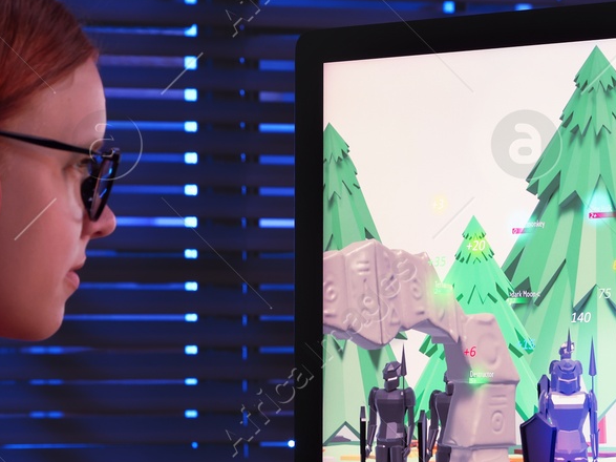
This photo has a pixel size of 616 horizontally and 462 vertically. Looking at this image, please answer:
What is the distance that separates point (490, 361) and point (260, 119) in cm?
89

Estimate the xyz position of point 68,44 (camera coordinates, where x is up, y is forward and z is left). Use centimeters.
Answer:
(12, 94, 16)

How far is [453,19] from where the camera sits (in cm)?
126

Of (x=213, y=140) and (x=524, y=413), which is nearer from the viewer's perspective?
(x=524, y=413)

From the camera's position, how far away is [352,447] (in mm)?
1257

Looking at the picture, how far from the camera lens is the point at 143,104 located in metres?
1.99

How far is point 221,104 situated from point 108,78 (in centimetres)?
17

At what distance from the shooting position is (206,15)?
2025 mm

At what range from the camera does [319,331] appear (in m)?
1.29

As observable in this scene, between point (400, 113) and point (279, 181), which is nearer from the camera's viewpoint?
point (400, 113)

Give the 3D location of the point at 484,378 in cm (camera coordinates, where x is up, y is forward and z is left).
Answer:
(-13, 121, -15)

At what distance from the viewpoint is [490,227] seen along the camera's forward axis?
1.21 metres

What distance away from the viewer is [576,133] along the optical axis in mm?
1184

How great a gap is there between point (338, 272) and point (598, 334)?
0.85ft

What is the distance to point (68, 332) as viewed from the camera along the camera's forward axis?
6.38ft

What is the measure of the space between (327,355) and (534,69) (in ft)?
1.05

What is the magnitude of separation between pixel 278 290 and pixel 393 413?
2.54 ft

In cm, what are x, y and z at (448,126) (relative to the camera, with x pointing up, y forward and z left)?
(9, 124, -13)

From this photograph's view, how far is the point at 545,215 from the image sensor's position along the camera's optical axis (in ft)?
3.90

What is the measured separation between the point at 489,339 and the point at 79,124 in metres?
0.45
